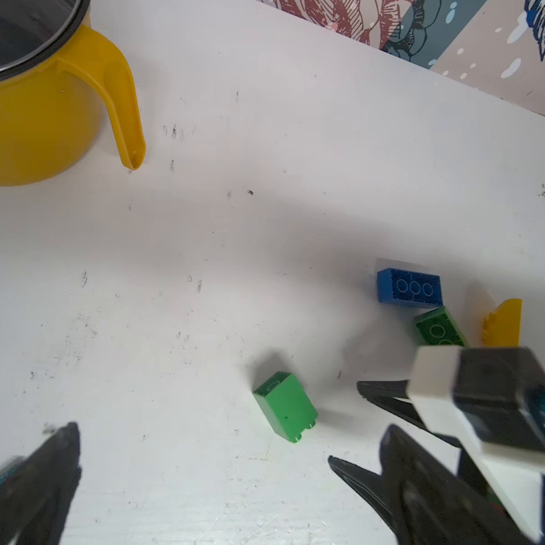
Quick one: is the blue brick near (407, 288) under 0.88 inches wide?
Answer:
No
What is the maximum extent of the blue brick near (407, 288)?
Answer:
2.8 inches
